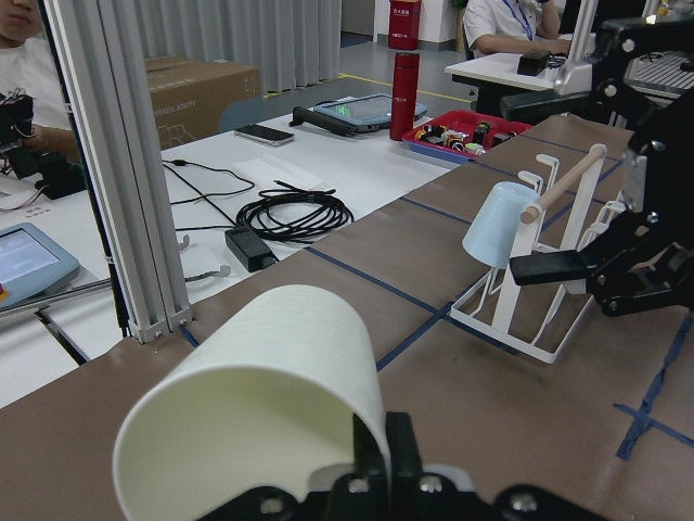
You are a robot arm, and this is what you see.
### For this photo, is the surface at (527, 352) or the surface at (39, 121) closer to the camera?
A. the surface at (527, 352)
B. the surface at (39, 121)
A.

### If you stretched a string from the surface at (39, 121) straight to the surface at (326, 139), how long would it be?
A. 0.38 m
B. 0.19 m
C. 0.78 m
C.

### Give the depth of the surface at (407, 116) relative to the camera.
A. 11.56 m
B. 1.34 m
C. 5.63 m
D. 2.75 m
B.

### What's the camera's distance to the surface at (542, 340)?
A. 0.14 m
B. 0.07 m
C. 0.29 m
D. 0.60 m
D.

